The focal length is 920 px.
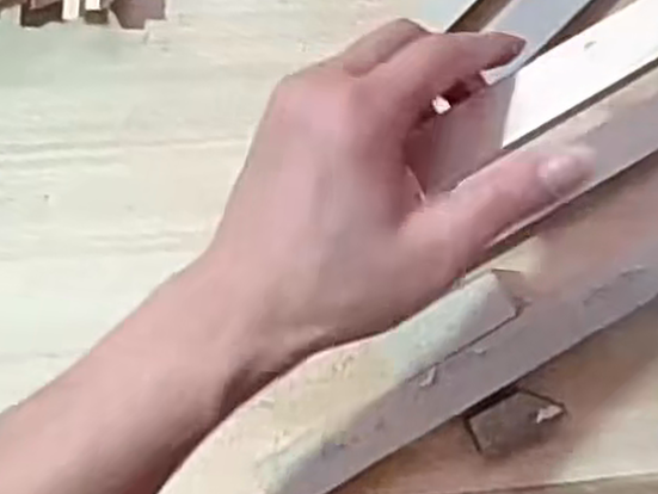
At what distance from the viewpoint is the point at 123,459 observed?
333 mm

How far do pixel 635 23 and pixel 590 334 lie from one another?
0.702 ft

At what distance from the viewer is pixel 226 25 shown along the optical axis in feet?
1.715

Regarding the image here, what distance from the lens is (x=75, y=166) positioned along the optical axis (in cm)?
53.3

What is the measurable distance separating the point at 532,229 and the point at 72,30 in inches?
10.81

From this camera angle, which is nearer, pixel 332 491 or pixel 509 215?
pixel 509 215

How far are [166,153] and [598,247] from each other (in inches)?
9.67

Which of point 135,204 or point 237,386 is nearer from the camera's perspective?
point 237,386

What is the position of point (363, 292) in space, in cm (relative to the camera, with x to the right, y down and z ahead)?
(1.3, 1.6, 32.6)

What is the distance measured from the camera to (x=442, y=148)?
36.8 centimetres

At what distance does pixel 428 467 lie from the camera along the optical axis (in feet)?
1.701

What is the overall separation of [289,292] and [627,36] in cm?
16.1

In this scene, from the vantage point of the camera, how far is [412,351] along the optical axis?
1.661ft

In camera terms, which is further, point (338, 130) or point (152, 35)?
point (152, 35)

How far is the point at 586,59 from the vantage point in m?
0.344

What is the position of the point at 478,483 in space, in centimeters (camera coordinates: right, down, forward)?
(8.2, 12.8, 51.1)

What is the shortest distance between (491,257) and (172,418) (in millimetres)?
234

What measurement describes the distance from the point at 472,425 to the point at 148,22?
11.10 inches

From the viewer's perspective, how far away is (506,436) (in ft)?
1.661

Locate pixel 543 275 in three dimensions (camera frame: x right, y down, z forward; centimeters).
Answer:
(11.9, 1.6, 50.6)

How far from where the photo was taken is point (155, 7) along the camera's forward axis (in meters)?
0.525
